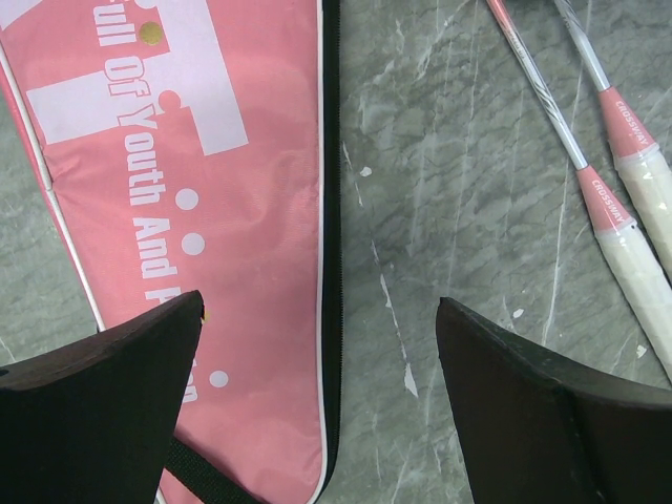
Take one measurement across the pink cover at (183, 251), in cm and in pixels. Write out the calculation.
Physical size ≈ 14.7 cm
Endpoints: (69, 252), (340, 250)
Size in the image = √((340 − 69)² + (252 − 250)²) = 271 px
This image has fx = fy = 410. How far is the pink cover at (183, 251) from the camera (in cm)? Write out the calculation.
Depth = focal length × physical size / size in the image = 410 × 14.7 / 271 = 22.2 cm
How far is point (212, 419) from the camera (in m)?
0.232
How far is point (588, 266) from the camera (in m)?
0.286
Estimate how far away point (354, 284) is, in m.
0.260
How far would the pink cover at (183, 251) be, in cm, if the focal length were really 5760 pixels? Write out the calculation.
Depth = focal length × physical size / size in the image = 5760 × 14.7 / 271 = 312.4 cm
